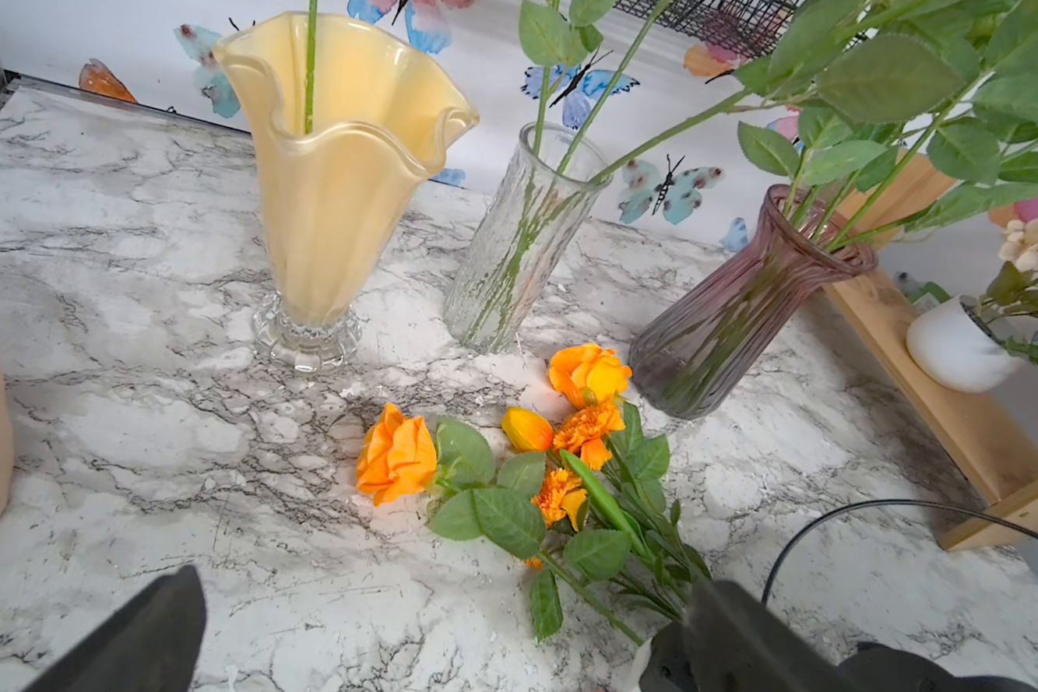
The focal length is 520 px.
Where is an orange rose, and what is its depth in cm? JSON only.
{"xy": [397, 463], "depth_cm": 35.9}
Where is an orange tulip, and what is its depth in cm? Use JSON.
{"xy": [526, 427], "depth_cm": 42.8}
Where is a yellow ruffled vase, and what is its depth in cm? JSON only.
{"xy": [339, 177], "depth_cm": 28.3}
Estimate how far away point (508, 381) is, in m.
0.49
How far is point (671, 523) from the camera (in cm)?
42.1
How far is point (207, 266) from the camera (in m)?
0.46
